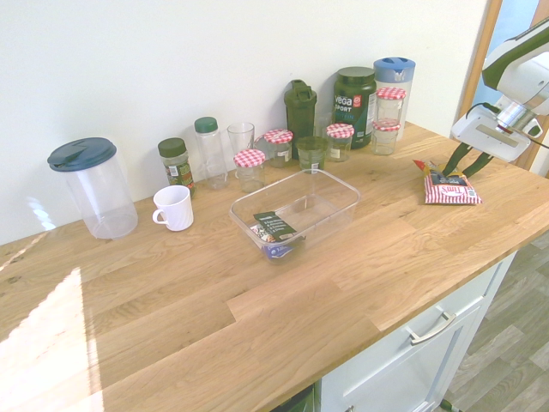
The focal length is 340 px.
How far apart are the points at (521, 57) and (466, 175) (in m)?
0.356
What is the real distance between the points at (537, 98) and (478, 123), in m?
0.129
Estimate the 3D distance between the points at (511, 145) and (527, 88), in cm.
20.5
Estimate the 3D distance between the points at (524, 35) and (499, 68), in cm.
6.4
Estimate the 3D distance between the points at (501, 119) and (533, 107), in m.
0.098
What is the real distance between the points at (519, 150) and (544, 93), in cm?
22.2
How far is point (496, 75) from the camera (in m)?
0.663
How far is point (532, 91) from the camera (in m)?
0.648
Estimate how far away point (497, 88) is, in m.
0.690
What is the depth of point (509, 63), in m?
0.626
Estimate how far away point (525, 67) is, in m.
0.635
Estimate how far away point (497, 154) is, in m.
0.832
